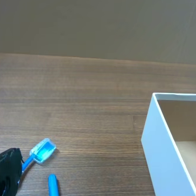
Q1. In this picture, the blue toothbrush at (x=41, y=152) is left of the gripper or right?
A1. left

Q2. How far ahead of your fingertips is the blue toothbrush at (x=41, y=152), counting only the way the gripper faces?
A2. 5.6 in

